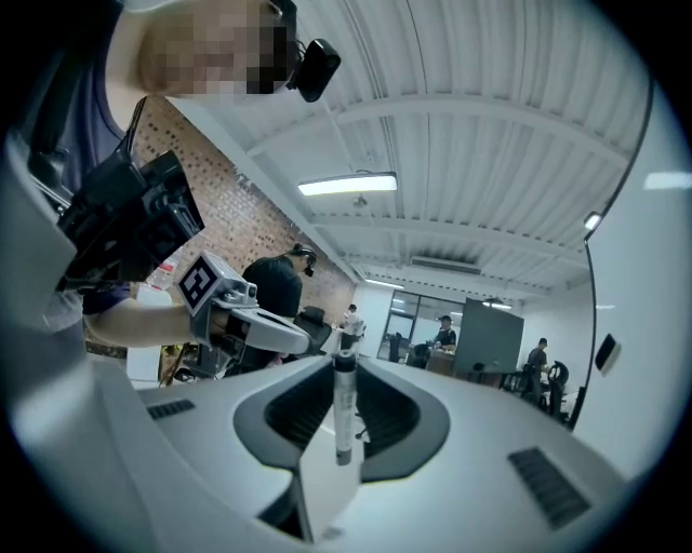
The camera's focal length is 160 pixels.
From the lens, the spot at pixel (314, 171) is about 2.04 m away.
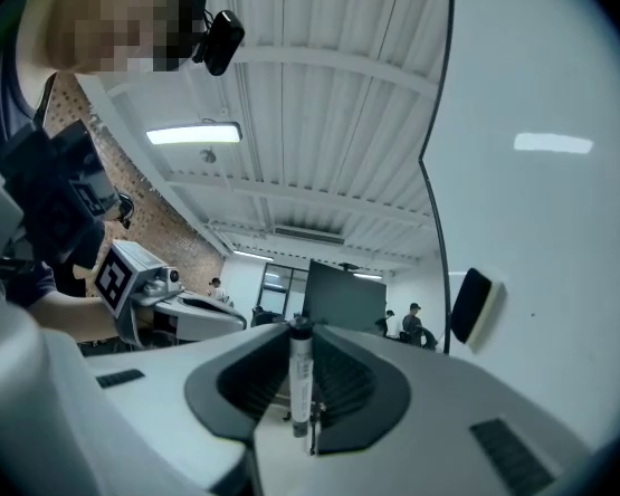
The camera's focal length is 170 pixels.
From the lens, the white marker seen at (299, 369) is about 0.10 m away.
